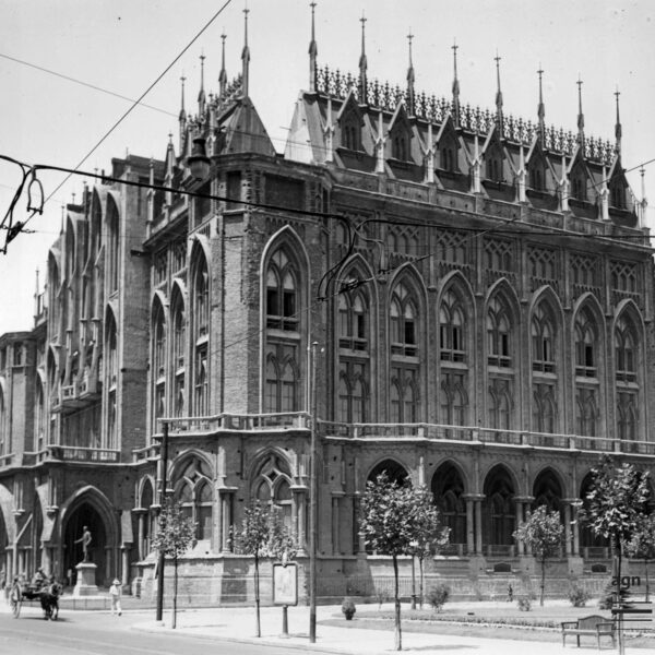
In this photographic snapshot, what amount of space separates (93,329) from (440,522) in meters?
26.3

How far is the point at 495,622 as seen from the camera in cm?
3722

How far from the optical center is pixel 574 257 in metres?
70.6

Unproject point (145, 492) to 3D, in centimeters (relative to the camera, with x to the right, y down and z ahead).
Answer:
(-924, 840, 6366)

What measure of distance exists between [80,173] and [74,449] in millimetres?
45501

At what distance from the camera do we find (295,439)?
5509cm

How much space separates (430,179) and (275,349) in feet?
48.0

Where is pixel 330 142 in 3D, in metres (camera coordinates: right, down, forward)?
(0.14, -9.53, 64.50)

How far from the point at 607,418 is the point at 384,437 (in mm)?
16587

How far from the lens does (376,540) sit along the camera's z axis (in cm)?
3500

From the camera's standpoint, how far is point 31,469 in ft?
228

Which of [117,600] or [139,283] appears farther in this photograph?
[139,283]

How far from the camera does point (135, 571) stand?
63.3 m

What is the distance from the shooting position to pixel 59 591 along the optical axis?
45.0 m

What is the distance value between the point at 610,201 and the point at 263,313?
87.8 feet

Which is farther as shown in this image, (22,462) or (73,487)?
(22,462)

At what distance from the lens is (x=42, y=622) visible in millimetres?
42125

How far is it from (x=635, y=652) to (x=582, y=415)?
136 ft

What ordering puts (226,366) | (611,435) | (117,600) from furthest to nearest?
(611,435) → (226,366) → (117,600)

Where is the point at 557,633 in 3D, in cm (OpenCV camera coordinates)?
(614, 818, 3347)

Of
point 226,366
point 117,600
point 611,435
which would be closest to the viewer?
point 117,600

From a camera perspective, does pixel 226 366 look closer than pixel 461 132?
Yes

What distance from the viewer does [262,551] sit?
45562 mm
